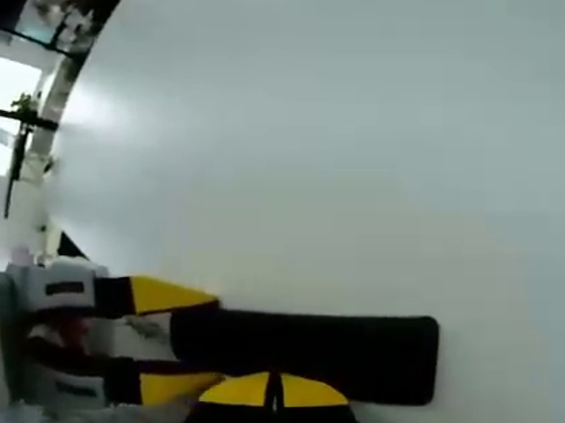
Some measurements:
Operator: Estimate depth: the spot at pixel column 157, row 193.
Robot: The depth is 22.9 centimetres.
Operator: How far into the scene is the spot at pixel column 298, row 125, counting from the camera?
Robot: The depth is 16.4 centimetres.
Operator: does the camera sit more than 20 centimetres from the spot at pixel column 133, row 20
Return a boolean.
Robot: true
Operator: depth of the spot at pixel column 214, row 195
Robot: I'd estimate 19.1 centimetres.
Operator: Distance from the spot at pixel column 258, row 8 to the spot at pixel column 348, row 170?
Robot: Just about 18.3 centimetres.
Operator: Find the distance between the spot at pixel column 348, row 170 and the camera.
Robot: Close to 14.2 centimetres.
